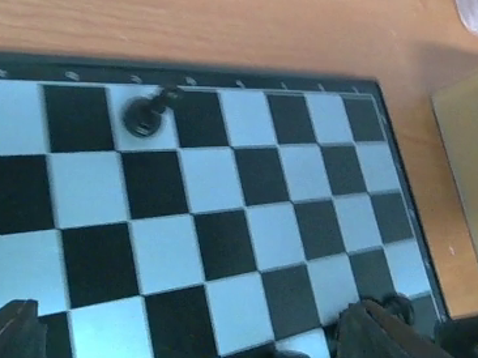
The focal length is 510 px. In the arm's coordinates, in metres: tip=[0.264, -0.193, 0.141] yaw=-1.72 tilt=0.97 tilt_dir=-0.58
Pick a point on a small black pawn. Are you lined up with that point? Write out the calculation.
Small black pawn: pixel (144, 113)
Going straight down, the gripper lands at: (19, 351)
Gap right in the image ≈ 0.035 m
Gap up in the image ≈ 0.100 m
Image right, in the arm's axes = (cos(yaw), sin(yaw)) = (cos(-1.72), sin(-1.72)) = (-0.149, -0.989)
Image up, in the arm's axes = (-sin(yaw), cos(yaw)) = (0.989, -0.149)
Move = gap right * image right + gap up * image up = 0.035 * (-0.149, -0.989) + 0.100 * (0.989, -0.149) = (0.094, -0.050) m
Goal = tip + move = (0.264, -0.193) + (0.094, -0.050) = (0.358, -0.243) m
Length of the move = sqrt(0.094^2 + (-0.050)^2) = 0.106 m
Lined up (within 0.02 m)? 0.106 >= 0.02, so no
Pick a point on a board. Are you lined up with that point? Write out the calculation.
Board: pixel (179, 254)
Going straight down, the gripper lands at: (19, 351)
Gap right in the image ≈ 0.061 m
Gap up in the image ≈ 0.041 m
Image right, in the arm's axes = (cos(yaw), sin(yaw)) = (cos(-1.72), sin(-1.72)) = (-0.149, -0.989)
Image up, in the arm's axes = (-sin(yaw), cos(yaw)) = (0.989, -0.149)
Move = gap right * image right + gap up * image up = 0.061 * (-0.149, -0.989) + 0.041 * (0.989, -0.149) = (0.031, -0.066) m
Goal = tip + move = (0.264, -0.193) + (0.031, -0.066) = (0.295, -0.259) m
Length of the move = sqrt(0.031^2 + (-0.066)^2) = 0.073 m
Lined up (within 0.02 m)? 0.073 >= 0.02, so no
